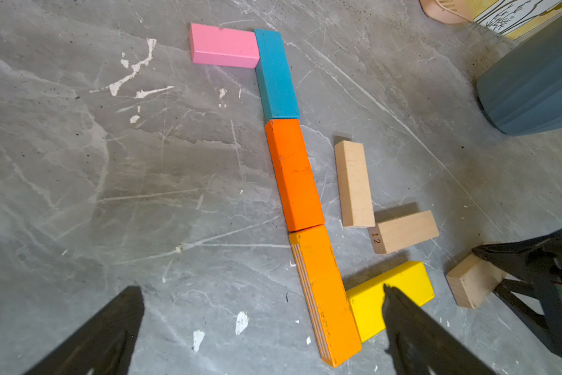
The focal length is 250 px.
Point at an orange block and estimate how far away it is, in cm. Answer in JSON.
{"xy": [320, 277], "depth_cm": 18.4}
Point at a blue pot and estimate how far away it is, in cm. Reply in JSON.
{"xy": [542, 91], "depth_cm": 31.1}
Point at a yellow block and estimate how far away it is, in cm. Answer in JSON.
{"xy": [408, 277], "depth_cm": 21.3}
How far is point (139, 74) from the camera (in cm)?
19.5
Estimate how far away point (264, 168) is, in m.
0.21
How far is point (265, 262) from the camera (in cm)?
18.6
